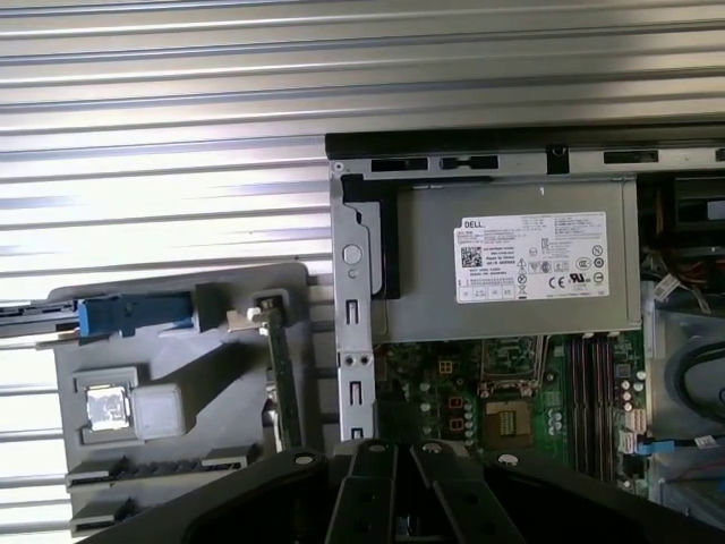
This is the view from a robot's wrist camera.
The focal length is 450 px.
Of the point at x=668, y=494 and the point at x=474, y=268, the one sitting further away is the point at x=668, y=494.
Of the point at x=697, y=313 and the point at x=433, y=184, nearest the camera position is the point at x=433, y=184.
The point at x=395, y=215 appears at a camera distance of 211 millimetres.
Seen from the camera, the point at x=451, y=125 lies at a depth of 379 millimetres.
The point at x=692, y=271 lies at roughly 346 millimetres from the camera.
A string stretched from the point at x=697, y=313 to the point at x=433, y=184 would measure 256 millimetres.
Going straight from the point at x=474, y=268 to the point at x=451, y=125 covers 200 millimetres.
